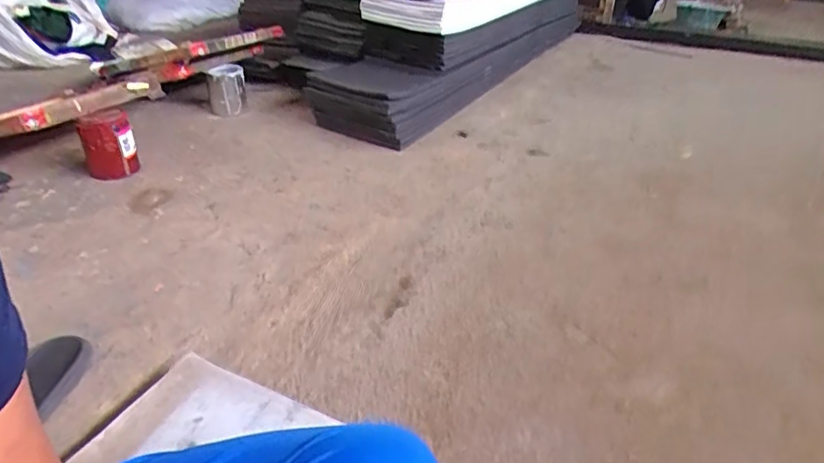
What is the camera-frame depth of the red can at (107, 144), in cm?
121.4
